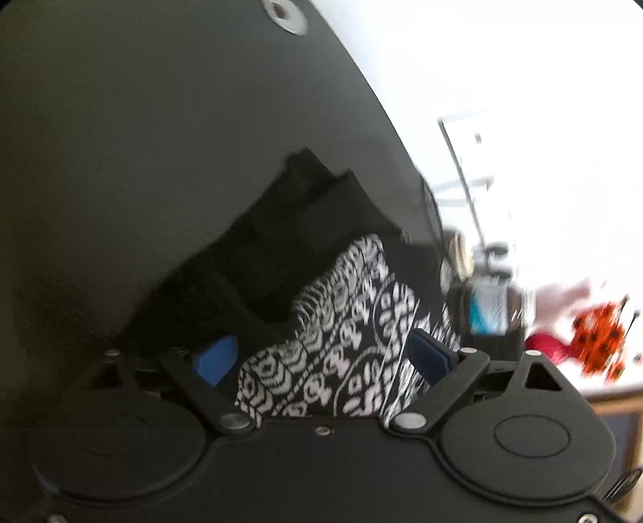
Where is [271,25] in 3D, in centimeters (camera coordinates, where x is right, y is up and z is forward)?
(-4.4, 21.0, 20.7)

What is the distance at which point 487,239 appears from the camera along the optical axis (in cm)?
50.8

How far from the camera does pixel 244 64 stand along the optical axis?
0.180 m

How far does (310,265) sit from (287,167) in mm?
70

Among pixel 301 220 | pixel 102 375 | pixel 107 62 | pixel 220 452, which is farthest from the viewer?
pixel 301 220

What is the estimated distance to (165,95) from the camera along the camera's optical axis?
0.133 metres

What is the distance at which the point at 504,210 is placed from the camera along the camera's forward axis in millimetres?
444

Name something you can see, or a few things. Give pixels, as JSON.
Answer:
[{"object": "garment", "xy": [341, 341]}]

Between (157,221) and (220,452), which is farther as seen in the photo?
(157,221)

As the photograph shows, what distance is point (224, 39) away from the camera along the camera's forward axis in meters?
0.166

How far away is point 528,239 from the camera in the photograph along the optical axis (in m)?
0.472

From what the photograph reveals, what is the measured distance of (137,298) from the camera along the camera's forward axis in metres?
0.111

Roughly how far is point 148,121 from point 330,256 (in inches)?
5.44

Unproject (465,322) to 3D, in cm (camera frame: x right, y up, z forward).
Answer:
(27.6, -11.7, 51.9)

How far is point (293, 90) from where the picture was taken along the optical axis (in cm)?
22.0

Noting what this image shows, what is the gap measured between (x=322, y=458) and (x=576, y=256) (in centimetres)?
66.9

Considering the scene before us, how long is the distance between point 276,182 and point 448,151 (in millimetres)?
326

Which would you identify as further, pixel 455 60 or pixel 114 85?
pixel 455 60
